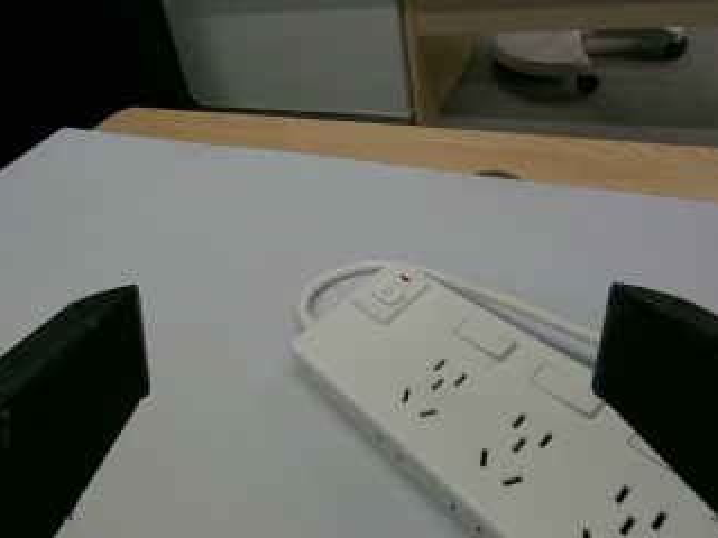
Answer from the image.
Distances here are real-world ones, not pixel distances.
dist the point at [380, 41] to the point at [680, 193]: 1252 mm
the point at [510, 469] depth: 202 mm
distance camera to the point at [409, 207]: 374 mm
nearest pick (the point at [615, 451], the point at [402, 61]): the point at [615, 451]
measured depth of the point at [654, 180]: 382 mm
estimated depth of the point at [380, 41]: 1441 mm
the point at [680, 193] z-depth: 365 mm
